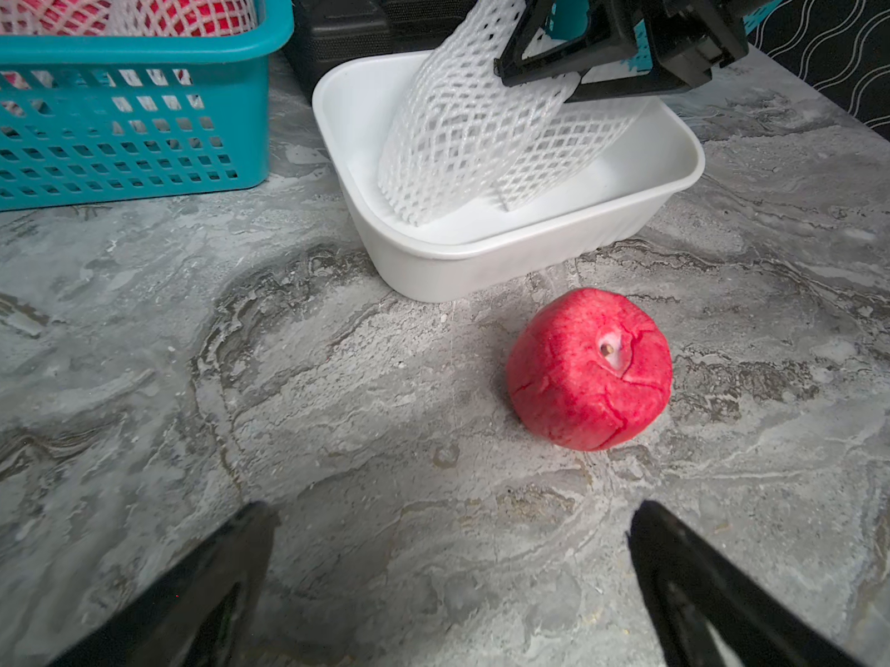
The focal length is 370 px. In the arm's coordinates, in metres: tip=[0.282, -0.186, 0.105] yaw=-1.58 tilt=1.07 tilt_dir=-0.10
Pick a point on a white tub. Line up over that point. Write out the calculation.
White tub: at (480, 246)
Going straight down, the gripper lands at: (423, 552)
Error right in the image ≈ 0.016 m
Error up in the image ≈ 0.116 m
Image right, in the arm's axes = (cos(yaw), sin(yaw)) = (cos(-1.58), sin(-1.58)) = (-0.009, -1.000)
Image up, in the arm's axes = (-sin(yaw), cos(yaw)) = (1.000, -0.009)
Move = error right * image right + error up * image up = 0.016 * (-0.009, -1.000) + 0.116 * (1.000, -0.009) = (0.116, -0.017) m
Target = tip + move = (0.282, -0.186) + (0.116, -0.017) = (0.398, -0.203) m
Distance to move = sqrt(0.116^2 + (-0.017)^2) = 0.117 m
Already lined up (within 0.02 m)? 0.117 >= 0.02, so no
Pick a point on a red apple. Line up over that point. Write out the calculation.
Red apple: at (587, 369)
Going straight down, the gripper lands at: (423, 552)
Error right in the image ≈ 0.060 m
Error up in the image ≈ 0.060 m
Image right, in the arm's axes = (cos(yaw), sin(yaw)) = (cos(-1.58), sin(-1.58)) = (-0.009, -1.000)
Image up, in the arm's axes = (-sin(yaw), cos(yaw)) = (1.000, -0.009)
Move = error right * image right + error up * image up = 0.060 * (-0.009, -1.000) + 0.060 * (1.000, -0.009) = (0.059, -0.061) m
Target = tip + move = (0.282, -0.186) + (0.059, -0.061) = (0.341, -0.247) m
Distance to move = sqrt(0.059^2 + (-0.061)^2) = 0.085 m
Already lined up (within 0.02 m)? 0.085 >= 0.02, so no
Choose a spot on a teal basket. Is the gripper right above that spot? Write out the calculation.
Teal basket: at (72, 121)
Going straight down, the gripper lands at: (423, 552)
Error right in the image ≈ -0.190 m
Error up in the image ≈ 0.170 m
Image right, in the arm's axes = (cos(yaw), sin(yaw)) = (cos(-1.58), sin(-1.58)) = (-0.009, -1.000)
Image up, in the arm's axes = (-sin(yaw), cos(yaw)) = (1.000, -0.009)
Move = error right * image right + error up * image up = -0.190 * (-0.009, -1.000) + 0.170 * (1.000, -0.009) = (0.172, 0.188) m
Target = tip + move = (0.282, -0.186) + (0.172, 0.188) = (0.454, 0.002) m
Distance to move = sqrt(0.172^2 + 0.188^2) = 0.255 m
Lined up (within 0.02 m)? 0.255 >= 0.02, so no
